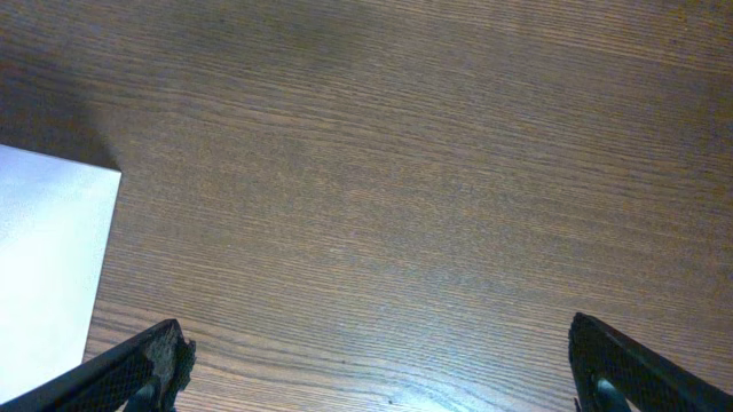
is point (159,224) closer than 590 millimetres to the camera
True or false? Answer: True.
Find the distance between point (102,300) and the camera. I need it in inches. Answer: 10 inches.
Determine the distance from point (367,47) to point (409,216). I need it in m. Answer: 0.13 metres.
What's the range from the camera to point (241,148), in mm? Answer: 263 millimetres.
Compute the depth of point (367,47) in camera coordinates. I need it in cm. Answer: 27 centimetres.
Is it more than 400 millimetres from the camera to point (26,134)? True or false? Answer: False.
